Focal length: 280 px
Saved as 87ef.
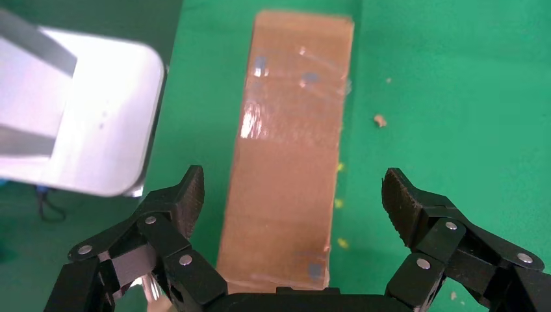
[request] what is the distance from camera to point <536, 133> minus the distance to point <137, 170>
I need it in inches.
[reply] Around -4.1in, I think.
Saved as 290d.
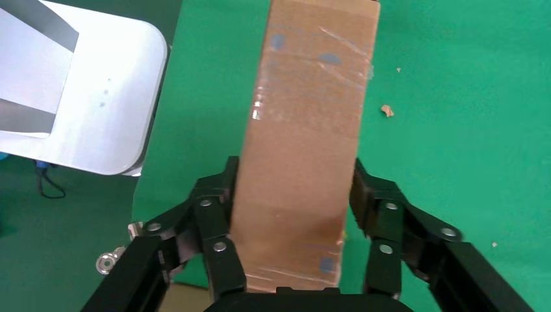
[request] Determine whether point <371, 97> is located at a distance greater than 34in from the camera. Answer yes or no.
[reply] No.
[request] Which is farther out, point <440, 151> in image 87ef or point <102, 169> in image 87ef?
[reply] Point <102, 169> in image 87ef.
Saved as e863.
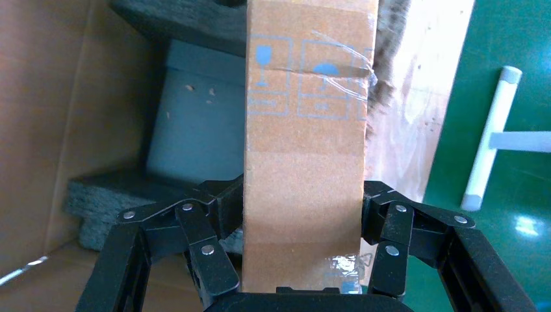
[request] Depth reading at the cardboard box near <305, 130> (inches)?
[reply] It's 4.6in away.
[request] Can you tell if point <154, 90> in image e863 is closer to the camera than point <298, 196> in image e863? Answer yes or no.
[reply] No.
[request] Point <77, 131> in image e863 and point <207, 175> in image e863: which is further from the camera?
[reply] Point <207, 175> in image e863, by depth.
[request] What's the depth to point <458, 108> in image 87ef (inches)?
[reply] 14.5in or so.
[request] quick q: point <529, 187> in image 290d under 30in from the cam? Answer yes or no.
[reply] Yes.
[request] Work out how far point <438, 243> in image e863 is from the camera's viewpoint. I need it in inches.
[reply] The depth is 4.1in.
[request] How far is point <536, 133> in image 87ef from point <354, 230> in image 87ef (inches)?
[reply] About 10.2in.
